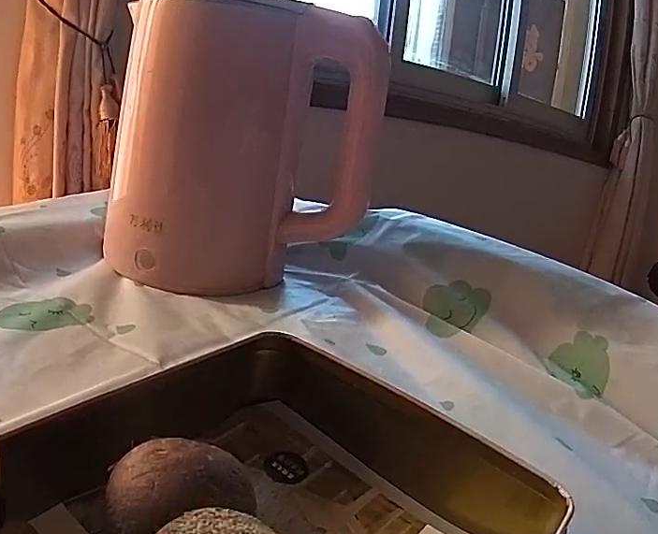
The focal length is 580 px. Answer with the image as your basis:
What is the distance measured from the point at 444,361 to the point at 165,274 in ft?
0.63

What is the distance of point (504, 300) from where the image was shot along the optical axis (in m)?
0.40

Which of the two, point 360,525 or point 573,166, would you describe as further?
point 573,166

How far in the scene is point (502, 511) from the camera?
0.657ft

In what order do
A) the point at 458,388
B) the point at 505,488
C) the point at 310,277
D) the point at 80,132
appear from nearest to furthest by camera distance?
the point at 505,488 → the point at 458,388 → the point at 310,277 → the point at 80,132

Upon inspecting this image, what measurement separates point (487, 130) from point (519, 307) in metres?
1.40

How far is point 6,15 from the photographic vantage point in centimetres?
81.7

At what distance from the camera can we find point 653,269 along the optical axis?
188.2 cm

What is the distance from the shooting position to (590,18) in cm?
199.5

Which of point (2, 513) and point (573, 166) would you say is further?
point (573, 166)

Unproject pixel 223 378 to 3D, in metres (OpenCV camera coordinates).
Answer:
(-0.044, 0.046, 0.234)

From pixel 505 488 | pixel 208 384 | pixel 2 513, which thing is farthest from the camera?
pixel 208 384

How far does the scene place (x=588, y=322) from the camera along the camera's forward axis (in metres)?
0.37

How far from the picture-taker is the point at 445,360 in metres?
0.34

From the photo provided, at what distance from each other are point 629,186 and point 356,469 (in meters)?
2.23

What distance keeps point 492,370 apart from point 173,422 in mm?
208

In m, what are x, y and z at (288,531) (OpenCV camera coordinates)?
(-0.013, 0.097, 0.197)

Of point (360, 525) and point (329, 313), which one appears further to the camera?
point (329, 313)

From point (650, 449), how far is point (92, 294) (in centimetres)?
36.9

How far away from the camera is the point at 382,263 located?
43.1cm

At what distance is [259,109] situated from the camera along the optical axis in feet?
1.21

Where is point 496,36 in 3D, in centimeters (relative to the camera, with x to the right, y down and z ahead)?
(57.3, -77.6, 174.7)

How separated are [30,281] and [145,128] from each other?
0.14 metres
